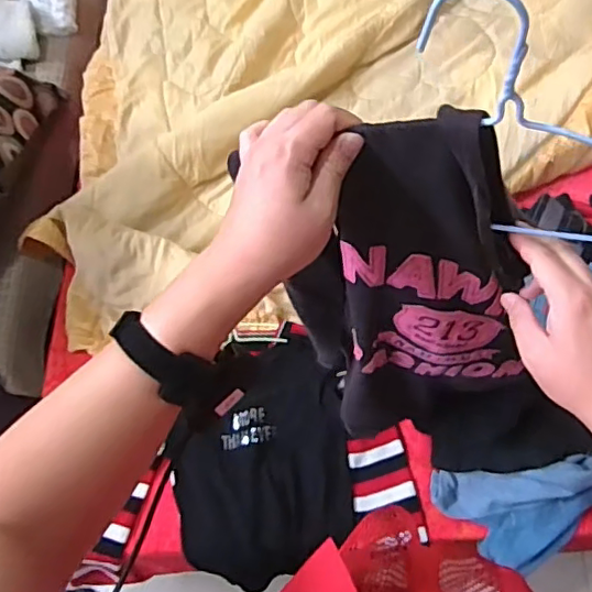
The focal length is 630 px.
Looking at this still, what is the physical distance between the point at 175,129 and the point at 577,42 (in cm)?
94.9

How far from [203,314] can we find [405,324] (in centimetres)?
27.8

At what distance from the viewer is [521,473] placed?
97.7 cm

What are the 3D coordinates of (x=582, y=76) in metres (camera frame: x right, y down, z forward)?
(0.624, -0.477, 1.316)

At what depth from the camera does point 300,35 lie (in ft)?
5.199

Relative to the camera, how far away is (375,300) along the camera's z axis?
2.106 ft

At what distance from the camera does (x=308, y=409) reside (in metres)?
1.158

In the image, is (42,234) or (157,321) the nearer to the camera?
(157,321)

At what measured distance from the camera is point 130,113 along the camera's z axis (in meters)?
1.541

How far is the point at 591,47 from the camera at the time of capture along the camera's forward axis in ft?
4.559

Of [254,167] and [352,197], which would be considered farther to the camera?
[352,197]

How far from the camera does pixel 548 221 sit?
1.091 meters

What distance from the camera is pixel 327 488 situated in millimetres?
1073

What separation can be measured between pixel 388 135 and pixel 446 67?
116.5 centimetres

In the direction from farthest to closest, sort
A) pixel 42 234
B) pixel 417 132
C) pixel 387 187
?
pixel 42 234
pixel 387 187
pixel 417 132

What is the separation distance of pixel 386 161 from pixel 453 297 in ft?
0.597

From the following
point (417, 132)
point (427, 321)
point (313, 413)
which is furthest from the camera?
point (313, 413)

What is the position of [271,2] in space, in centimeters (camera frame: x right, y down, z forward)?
(-5.2, -72.9, 163.0)

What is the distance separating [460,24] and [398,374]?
100.4cm

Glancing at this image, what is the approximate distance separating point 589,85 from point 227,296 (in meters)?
1.173

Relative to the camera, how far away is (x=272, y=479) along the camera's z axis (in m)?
1.120

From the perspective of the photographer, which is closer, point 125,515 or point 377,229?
point 377,229

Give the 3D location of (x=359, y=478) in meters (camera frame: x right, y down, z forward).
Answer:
(0.114, 0.323, 1.095)
